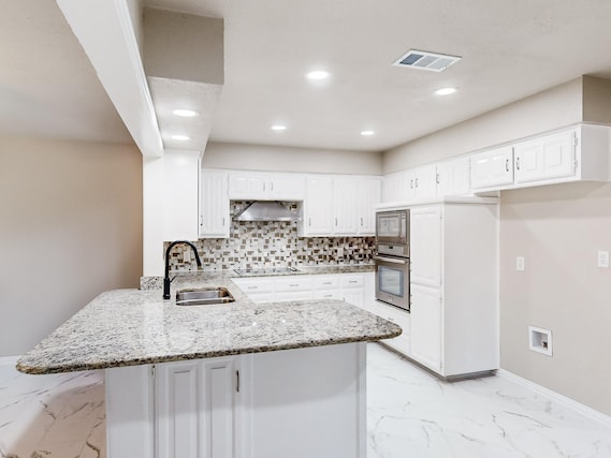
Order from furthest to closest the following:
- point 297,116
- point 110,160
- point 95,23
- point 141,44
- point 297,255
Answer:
point 297,255
point 110,160
point 297,116
point 141,44
point 95,23

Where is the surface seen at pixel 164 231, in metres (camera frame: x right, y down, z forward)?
(-1.28, 0.02, 3.34)

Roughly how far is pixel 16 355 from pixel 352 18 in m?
4.47

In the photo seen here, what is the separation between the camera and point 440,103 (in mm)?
3123

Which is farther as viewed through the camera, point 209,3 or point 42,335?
point 42,335

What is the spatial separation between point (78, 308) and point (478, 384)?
4.09m

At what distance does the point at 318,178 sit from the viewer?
15.7 ft

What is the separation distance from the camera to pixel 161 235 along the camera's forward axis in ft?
10.9

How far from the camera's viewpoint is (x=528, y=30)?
200 centimetres

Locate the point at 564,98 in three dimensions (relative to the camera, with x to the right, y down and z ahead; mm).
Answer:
(1841, -934, 2726)

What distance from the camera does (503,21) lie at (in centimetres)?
191

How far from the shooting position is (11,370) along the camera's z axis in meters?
3.57

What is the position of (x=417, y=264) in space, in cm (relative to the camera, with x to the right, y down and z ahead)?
(111, 35, 374)

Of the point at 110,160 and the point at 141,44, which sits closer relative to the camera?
the point at 141,44

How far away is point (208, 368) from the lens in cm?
156

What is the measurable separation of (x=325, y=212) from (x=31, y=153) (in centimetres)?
335

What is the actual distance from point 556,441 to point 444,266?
144 cm

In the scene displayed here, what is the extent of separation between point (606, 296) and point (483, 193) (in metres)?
1.24

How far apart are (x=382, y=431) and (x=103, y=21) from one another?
8.98ft

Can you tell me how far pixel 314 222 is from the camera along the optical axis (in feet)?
15.6

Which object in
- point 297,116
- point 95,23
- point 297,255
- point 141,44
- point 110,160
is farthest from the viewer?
point 297,255

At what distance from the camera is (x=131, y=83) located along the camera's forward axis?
1.60 m

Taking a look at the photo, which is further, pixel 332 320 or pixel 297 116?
pixel 297 116
